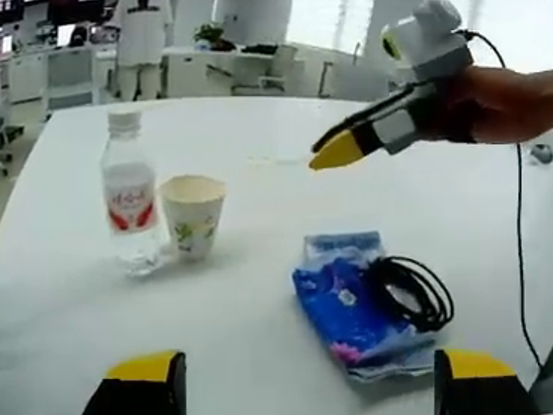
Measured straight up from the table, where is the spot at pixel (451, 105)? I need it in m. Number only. 0.223
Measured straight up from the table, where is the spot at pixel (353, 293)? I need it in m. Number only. 0.023
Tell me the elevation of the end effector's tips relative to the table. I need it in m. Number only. 0.143
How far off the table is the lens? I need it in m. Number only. 0.250
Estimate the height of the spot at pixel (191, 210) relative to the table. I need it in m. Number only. 0.073
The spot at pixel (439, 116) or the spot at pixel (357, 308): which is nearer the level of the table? spot at pixel (357, 308)
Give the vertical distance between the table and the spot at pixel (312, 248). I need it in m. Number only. 0.015
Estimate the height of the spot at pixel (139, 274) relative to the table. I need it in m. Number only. 0.000
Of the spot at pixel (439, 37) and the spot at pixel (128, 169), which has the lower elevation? spot at pixel (128, 169)
